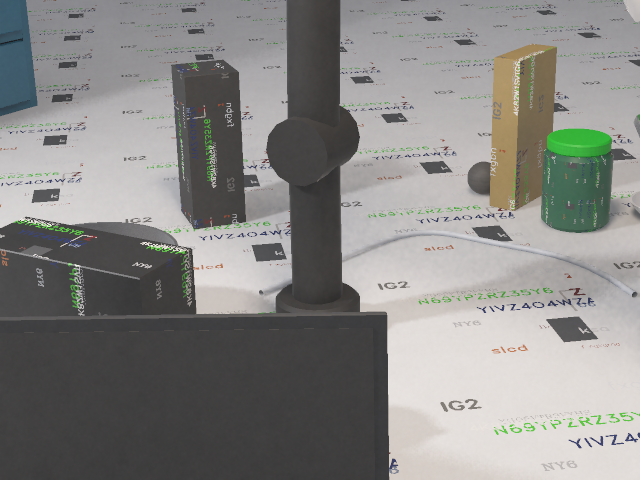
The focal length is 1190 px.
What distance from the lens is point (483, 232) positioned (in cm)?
142.3

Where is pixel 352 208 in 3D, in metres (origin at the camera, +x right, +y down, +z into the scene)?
(0.041, -0.040, 1.513)

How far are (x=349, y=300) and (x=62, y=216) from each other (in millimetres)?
507

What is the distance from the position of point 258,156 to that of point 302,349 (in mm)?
1009

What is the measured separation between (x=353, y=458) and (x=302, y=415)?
4.3cm

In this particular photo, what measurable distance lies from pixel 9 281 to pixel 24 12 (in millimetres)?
1241

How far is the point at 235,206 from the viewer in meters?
1.462

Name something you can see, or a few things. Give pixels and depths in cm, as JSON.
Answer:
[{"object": "jar", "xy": [577, 180], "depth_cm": 138.5}]

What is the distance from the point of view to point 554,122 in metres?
1.865

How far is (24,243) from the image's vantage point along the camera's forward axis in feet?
2.751

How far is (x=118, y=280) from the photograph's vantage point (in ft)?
2.572

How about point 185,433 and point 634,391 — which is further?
point 634,391

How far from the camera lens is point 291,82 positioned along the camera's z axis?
3.554 ft

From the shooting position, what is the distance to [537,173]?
1518 millimetres

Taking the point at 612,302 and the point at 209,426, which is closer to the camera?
the point at 209,426

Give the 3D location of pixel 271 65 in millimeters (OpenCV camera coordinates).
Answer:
(-93, -336, 2284)

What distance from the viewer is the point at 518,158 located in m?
1.468
